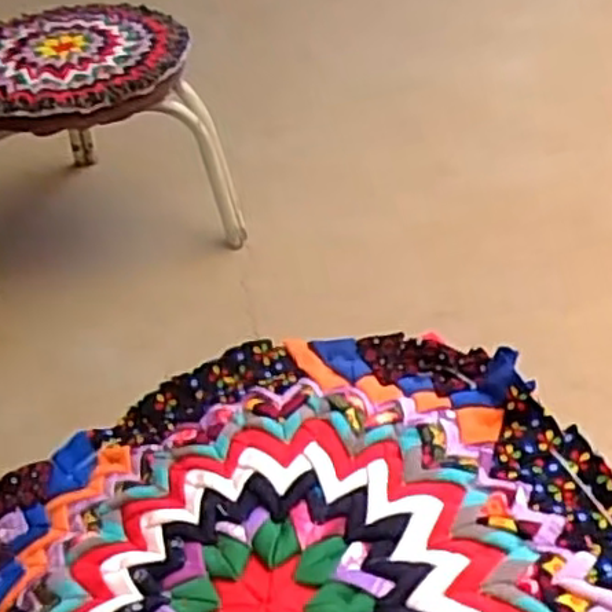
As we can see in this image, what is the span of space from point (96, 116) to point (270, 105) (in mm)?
465

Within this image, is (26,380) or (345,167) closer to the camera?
(26,380)

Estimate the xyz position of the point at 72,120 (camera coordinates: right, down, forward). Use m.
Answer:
(-0.246, -0.195, 0.899)

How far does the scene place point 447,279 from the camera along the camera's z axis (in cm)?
105.1

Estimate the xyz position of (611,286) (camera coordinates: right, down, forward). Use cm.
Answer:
(36.0, -2.2, 102.8)

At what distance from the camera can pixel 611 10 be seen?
1496 mm

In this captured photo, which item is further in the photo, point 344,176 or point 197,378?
point 344,176

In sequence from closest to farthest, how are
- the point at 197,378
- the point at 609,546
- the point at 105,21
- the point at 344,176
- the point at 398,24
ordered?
the point at 609,546, the point at 197,378, the point at 105,21, the point at 344,176, the point at 398,24

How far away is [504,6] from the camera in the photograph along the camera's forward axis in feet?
5.02

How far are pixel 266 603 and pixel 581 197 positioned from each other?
1014 millimetres

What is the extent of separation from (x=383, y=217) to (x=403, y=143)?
15.9cm

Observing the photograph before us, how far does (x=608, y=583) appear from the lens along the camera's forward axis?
0.783 ft

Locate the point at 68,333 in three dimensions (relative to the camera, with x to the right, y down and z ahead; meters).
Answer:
(-0.274, 0.032, 0.977)

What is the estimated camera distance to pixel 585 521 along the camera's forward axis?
0.26 m

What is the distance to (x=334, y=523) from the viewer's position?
267 mm

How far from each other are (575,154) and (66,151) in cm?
71.9

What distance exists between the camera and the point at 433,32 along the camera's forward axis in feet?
4.90

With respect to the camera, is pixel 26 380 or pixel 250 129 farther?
pixel 250 129

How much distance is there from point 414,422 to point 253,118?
1065 mm

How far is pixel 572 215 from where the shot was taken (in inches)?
44.77

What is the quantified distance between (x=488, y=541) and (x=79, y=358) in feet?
2.49

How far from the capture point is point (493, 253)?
1.07 metres

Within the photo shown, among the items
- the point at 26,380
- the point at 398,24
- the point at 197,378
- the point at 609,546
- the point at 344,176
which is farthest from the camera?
the point at 398,24
